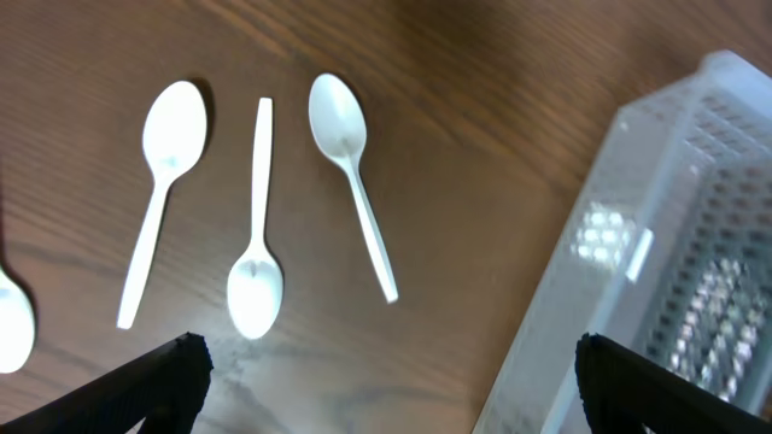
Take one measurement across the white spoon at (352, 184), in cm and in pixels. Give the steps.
Physical size ≈ 13.7 cm
Edges: (325, 73), (371, 259)
Size in the image = sqrt((371 - 325)^2 + (259 - 73)^2) = 192 px
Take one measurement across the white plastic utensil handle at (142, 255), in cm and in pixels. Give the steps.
Physical size ≈ 10.2 cm
Edges: (124, 328), (161, 180)
Size in the image = sqrt((161 - 124)^2 + (328 - 180)^2) = 153 px
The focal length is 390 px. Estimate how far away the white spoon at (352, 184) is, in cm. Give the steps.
Depth = focal length * physical size / size in the image = 390 * 13.7 / 192 = 27.8 cm
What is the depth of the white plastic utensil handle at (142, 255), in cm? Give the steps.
Depth = focal length * physical size / size in the image = 390 * 10.2 / 153 = 26.0 cm
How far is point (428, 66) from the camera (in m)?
0.295
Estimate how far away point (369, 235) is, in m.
0.289
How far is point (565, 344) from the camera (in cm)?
25.1
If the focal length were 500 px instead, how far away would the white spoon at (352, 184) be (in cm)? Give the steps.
Depth = focal length * physical size / size in the image = 500 * 13.7 / 192 = 35.7 cm
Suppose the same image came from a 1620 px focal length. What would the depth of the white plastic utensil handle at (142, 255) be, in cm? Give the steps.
Depth = focal length * physical size / size in the image = 1620 * 10.2 / 153 = 108.0 cm
